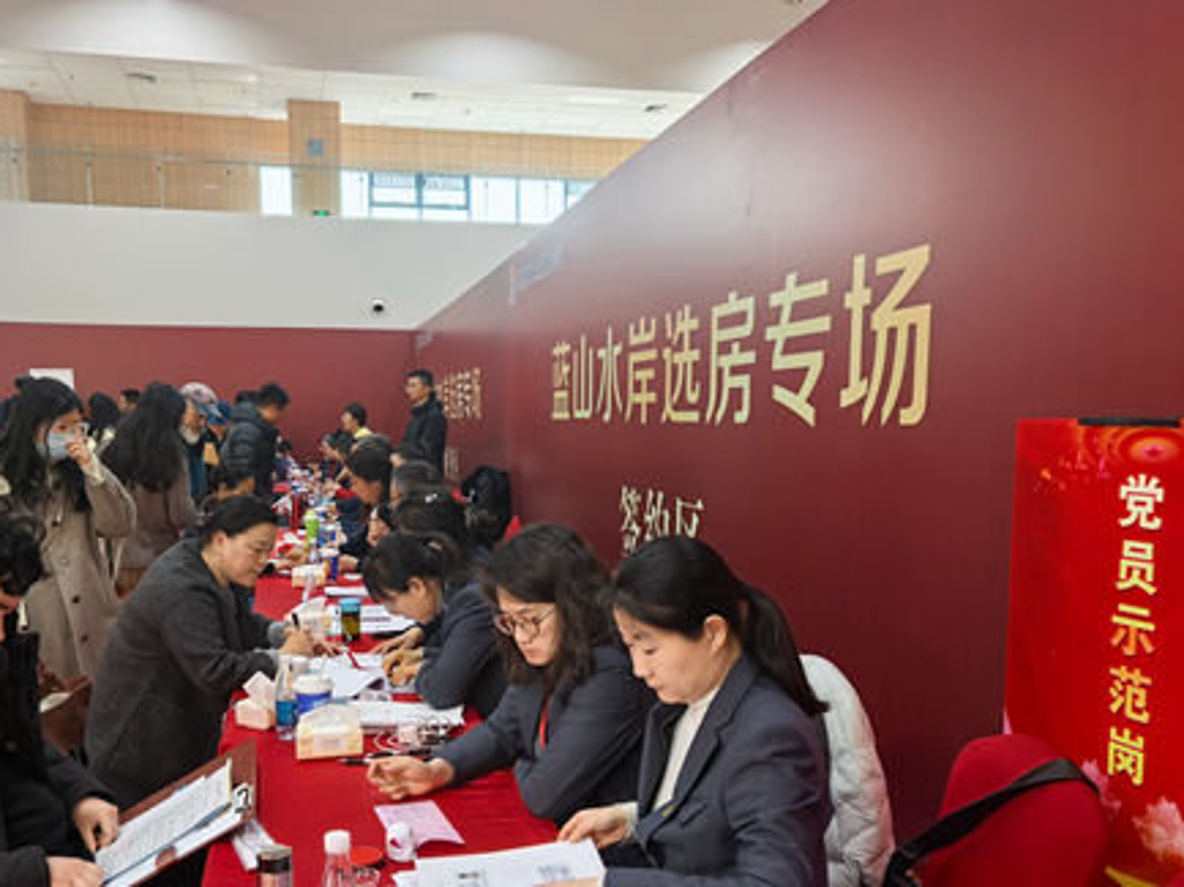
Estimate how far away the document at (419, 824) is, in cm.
211.0
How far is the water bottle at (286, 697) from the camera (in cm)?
260.9
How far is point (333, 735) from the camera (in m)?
2.46
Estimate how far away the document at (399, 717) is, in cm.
279.9
